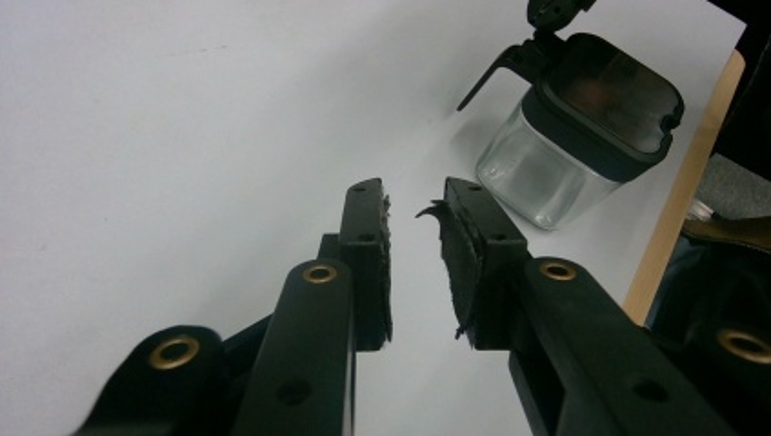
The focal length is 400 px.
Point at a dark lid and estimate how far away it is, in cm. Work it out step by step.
Location: (600, 104)
Edge pixels: (547, 70), (667, 149)
Size in the image = sqrt((667 - 547)^2 + (149 - 70)^2) = 144 px
Real size: about 7.1 cm
Depth = focal length * real size / size in the image = 400 * 7.1 / 144 = 19.7 cm
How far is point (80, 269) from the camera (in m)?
0.194
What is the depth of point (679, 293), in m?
0.322
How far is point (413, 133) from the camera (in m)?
0.280
